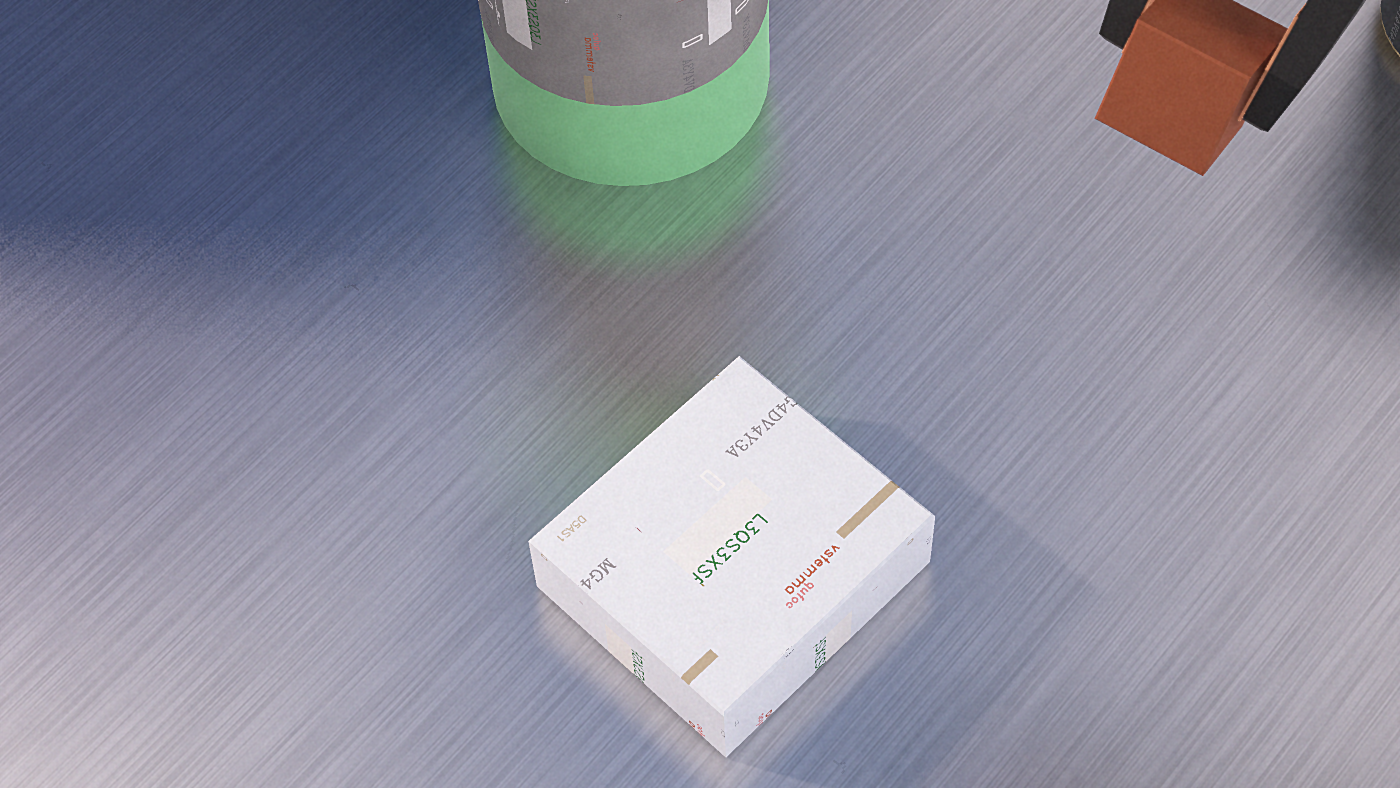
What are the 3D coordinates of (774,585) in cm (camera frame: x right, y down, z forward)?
(2.0, 5.1, 65.3)

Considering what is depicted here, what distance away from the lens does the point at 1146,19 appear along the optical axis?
483 millimetres

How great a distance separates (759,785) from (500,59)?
233 mm

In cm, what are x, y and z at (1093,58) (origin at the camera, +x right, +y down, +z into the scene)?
(12.5, -10.6, 77.8)

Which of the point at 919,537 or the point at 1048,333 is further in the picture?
the point at 1048,333

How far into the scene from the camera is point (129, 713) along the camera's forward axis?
670mm

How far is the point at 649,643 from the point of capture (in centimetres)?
64.5

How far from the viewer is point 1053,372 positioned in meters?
0.72

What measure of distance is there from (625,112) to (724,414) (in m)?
0.10

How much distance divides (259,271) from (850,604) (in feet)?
0.71

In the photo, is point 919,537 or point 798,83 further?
point 798,83

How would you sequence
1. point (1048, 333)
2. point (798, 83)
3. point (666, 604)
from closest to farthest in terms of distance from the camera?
point (666, 604) < point (1048, 333) < point (798, 83)

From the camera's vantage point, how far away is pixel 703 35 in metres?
0.71

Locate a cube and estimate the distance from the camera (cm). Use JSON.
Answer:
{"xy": [1189, 77], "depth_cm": 48.2}

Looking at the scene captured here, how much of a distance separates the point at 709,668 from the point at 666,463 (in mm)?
63

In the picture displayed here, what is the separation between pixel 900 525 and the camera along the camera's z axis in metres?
0.66

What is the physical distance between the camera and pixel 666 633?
64.6 cm

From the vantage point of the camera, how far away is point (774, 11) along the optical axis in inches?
31.16
